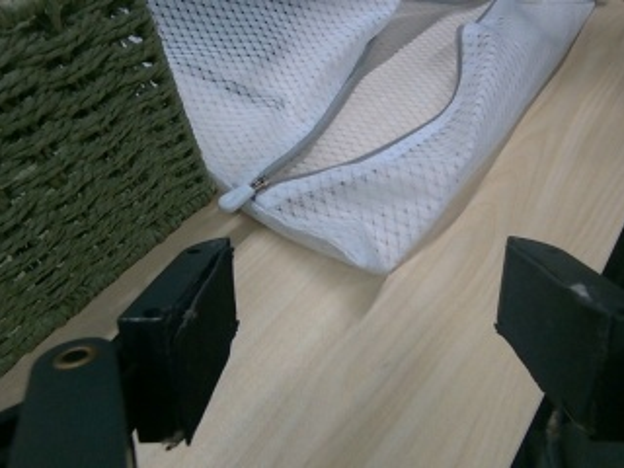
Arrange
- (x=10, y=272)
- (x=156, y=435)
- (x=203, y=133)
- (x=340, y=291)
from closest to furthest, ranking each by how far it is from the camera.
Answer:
(x=156, y=435)
(x=10, y=272)
(x=340, y=291)
(x=203, y=133)

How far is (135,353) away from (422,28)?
0.340 metres

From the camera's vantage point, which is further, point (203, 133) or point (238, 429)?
point (203, 133)

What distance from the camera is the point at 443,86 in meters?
0.286

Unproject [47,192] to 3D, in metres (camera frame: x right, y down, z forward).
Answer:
(-0.096, -0.015, 0.159)

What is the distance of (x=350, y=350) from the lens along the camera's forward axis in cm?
18.2

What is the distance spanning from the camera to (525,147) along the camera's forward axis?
0.827 ft

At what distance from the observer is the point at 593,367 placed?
65 mm

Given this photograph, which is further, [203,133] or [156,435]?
[203,133]

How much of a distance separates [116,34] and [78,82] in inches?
0.84

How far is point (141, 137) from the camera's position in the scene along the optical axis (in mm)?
179

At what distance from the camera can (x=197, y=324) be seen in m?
0.077

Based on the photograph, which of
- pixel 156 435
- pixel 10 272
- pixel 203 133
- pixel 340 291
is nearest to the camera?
pixel 156 435

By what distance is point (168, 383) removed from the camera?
6.9 cm

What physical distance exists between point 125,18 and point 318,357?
148 millimetres

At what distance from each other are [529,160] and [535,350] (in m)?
0.197

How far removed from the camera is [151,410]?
7.0cm

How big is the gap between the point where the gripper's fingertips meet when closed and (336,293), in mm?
88

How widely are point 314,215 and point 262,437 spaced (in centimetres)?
10.4

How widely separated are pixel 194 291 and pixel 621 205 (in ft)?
0.793

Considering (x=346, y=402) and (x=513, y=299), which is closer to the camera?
(x=513, y=299)

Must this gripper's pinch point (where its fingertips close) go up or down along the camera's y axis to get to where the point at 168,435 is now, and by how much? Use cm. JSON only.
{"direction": "down", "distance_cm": 2.6}

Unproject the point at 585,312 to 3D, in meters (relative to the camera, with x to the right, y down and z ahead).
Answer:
(0.045, 0.013, 0.067)

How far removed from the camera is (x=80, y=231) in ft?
0.585

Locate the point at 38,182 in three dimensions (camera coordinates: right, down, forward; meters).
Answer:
(-0.097, -0.018, 0.155)

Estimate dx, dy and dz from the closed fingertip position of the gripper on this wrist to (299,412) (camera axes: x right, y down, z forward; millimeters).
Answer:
(-21, 63, 55)

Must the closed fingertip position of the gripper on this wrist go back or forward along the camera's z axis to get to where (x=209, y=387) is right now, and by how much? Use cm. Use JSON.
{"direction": "back", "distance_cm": 3.0}
